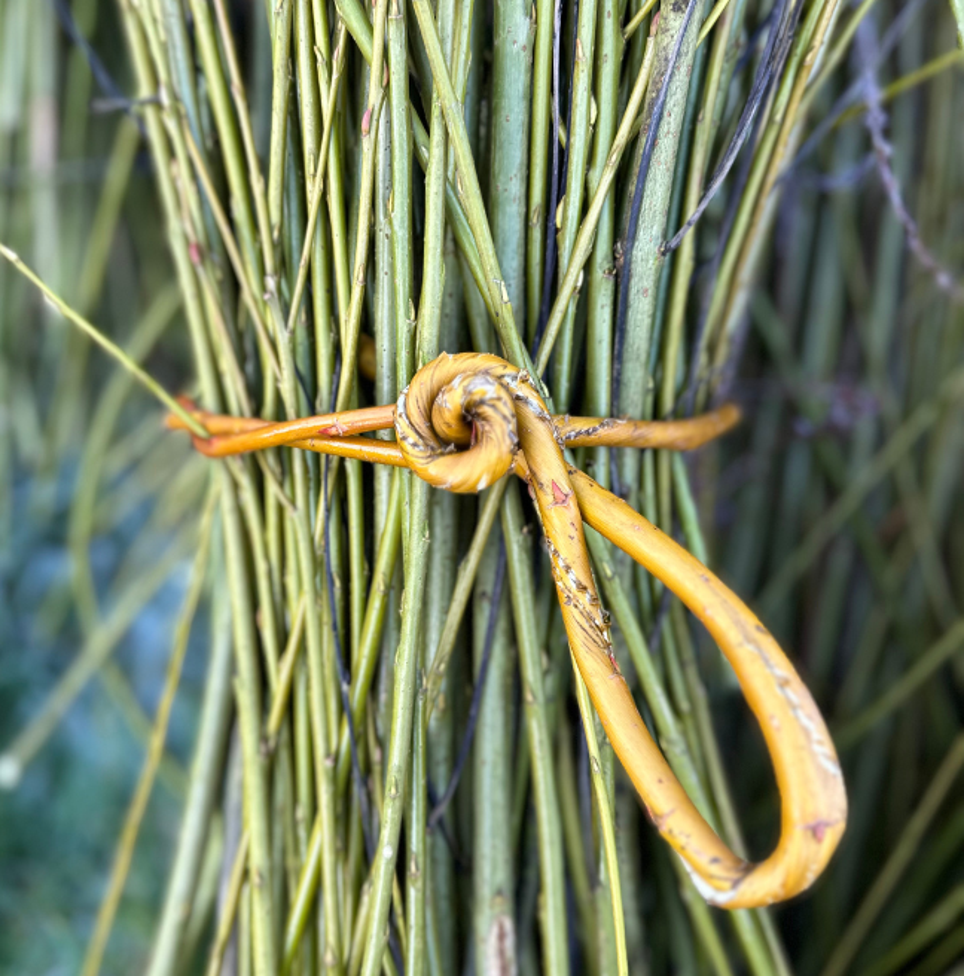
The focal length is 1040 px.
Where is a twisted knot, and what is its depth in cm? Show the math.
Location: (530, 442)
Endpoints: (414, 380), (833, 848)
Apparent span = √((833 − 414)² + (848 − 380)²) = 628 px
Actual span ≈ 16.0 cm
Depth = focal length × actual span / apparent span = 1040 × 16.0 / 628 = 26.5 cm
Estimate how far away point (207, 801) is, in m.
0.392
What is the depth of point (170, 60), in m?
0.342
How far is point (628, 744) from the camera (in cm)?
26.3
